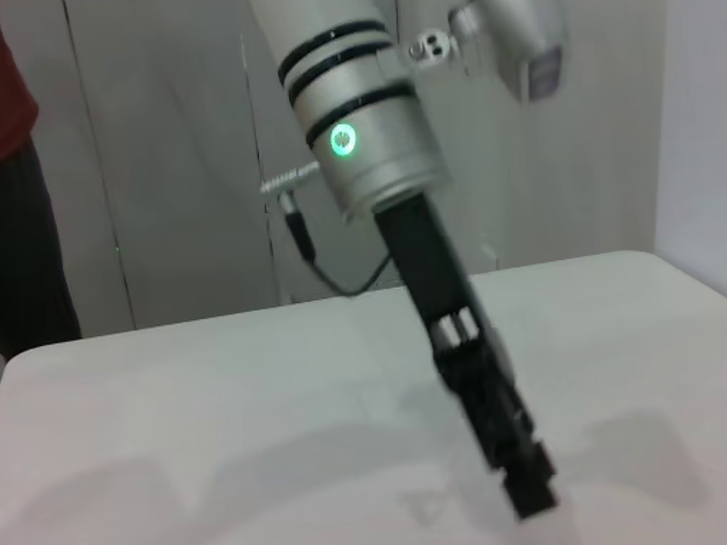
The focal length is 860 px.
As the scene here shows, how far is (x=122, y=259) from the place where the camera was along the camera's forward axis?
174.0 centimetres

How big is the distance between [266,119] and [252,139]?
0.160 feet

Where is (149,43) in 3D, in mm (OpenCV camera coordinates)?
(-391, -419, 1586)

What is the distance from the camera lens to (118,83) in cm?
160.3

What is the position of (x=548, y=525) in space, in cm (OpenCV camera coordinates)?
(10.3, 14.1, 48.7)

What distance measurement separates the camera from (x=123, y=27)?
156.8 cm

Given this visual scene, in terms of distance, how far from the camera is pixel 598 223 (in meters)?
1.263

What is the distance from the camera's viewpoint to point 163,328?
74.7cm

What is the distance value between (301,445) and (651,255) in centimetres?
43.0

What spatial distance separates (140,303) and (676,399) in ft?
4.477

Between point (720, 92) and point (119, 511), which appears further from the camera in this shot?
point (720, 92)

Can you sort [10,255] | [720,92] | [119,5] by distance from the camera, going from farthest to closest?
[119,5] → [10,255] → [720,92]

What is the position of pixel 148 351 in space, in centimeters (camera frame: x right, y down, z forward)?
(-17.5, 6.4, 70.9)

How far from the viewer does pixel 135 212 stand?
1.704 meters

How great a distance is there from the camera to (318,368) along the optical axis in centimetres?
66.5

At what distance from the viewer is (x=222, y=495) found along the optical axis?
528 mm

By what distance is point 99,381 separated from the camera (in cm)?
66.7

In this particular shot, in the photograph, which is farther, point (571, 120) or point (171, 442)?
point (571, 120)

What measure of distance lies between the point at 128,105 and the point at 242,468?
1.211 metres

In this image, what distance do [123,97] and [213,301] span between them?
0.453 metres

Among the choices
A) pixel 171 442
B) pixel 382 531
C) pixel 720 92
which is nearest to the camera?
pixel 382 531

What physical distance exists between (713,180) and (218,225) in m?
1.187

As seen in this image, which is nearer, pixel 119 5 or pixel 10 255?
pixel 10 255
